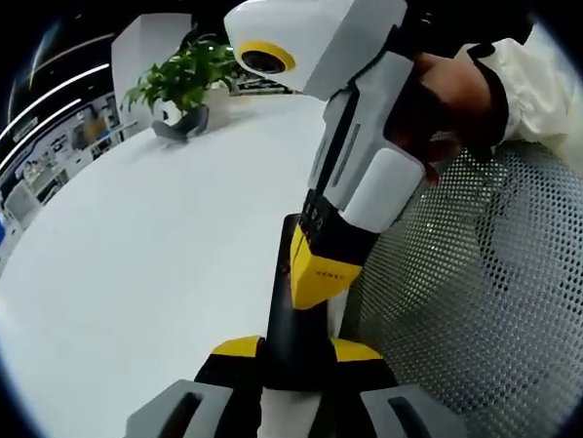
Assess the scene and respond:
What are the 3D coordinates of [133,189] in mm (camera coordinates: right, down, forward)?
(-293, -61, 297)

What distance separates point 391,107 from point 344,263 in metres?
0.072

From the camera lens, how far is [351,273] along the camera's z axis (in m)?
0.097

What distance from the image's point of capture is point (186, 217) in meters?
0.225

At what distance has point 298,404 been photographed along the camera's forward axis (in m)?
0.085

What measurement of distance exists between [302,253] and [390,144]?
6.5 centimetres

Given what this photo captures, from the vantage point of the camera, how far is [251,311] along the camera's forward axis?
138 mm

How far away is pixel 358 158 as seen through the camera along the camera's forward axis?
2.85 inches

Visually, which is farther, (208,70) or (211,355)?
(208,70)

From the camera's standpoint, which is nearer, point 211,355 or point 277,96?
point 211,355

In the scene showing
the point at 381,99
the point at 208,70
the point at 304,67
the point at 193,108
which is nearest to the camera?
the point at 381,99

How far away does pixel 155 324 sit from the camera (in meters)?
0.123

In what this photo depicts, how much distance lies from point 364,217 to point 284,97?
130.8 cm

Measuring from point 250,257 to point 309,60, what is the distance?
157 mm

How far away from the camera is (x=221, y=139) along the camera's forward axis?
0.455 metres

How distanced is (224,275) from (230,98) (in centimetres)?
61.4

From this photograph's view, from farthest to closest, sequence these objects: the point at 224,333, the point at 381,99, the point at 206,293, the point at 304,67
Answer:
1. the point at 206,293
2. the point at 224,333
3. the point at 304,67
4. the point at 381,99

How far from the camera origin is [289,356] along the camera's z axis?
0.320ft

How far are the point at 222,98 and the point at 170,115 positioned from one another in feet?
0.619

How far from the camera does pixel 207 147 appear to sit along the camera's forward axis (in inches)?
16.34

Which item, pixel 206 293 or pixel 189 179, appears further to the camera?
pixel 189 179

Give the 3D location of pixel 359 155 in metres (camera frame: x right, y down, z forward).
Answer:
(0.025, -0.024, 0.072)

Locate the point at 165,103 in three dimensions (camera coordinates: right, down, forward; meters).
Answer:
(-0.402, -0.375, 0.491)
